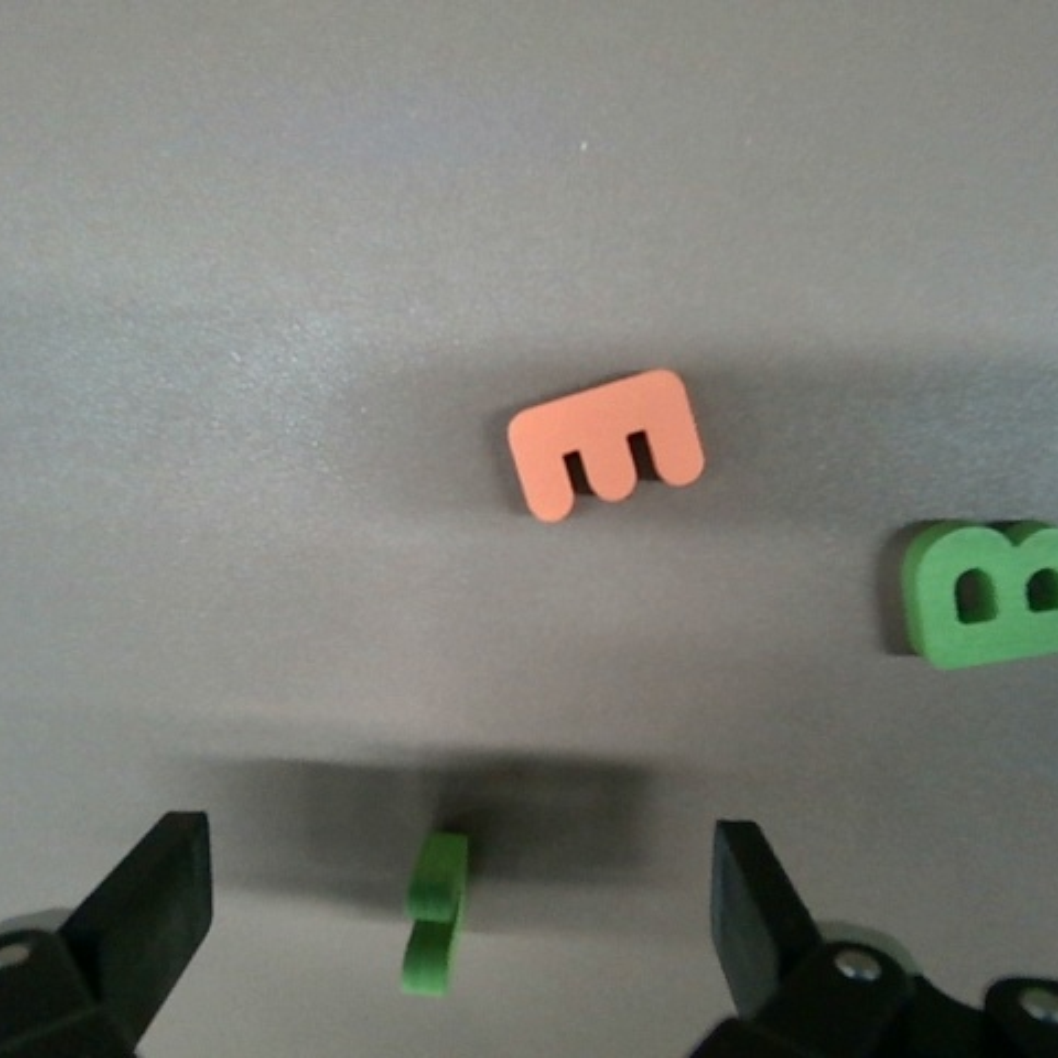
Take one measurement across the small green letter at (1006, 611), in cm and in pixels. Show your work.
Physical size ≈ 2.3 cm
Opposite edges: (998, 533), (1011, 660)
Apparent size = √((1011 - 998)² + (660 - 533)²) = 128 px
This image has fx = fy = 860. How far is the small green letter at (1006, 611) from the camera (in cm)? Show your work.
Depth = focal length × physical size / apparent size = 860 × 2.3 / 128 = 15.5 cm
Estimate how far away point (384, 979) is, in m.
0.176
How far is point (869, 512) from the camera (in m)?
0.156
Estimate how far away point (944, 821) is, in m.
0.164
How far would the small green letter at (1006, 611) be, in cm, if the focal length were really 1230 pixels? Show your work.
Depth = focal length × physical size / apparent size = 1230 × 2.3 / 128 = 22.1 cm
